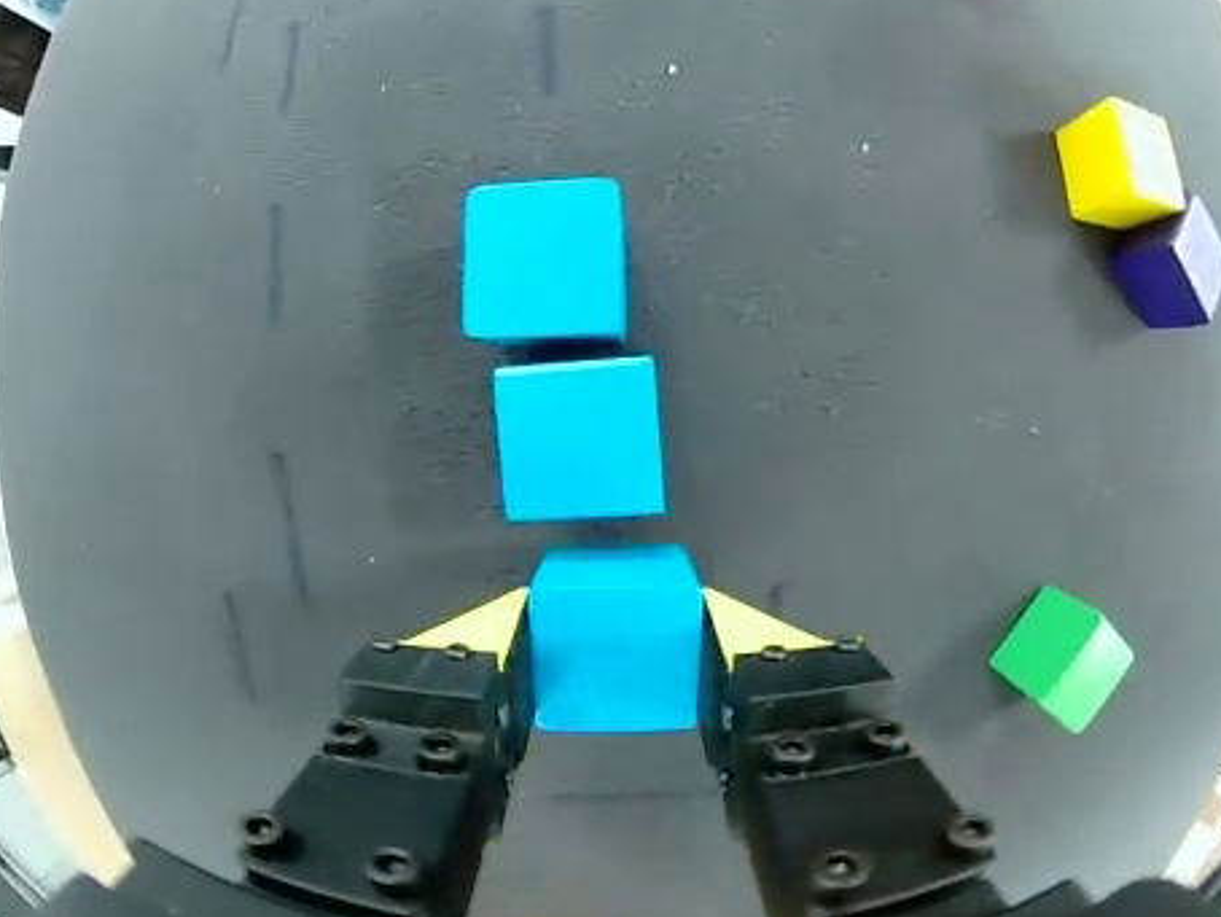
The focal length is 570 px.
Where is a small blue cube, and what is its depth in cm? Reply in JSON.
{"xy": [544, 243], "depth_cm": 10.4}
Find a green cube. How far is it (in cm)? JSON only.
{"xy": [1063, 654], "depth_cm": 10.2}
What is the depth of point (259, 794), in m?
0.139
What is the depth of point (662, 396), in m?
0.133
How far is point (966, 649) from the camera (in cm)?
12.8
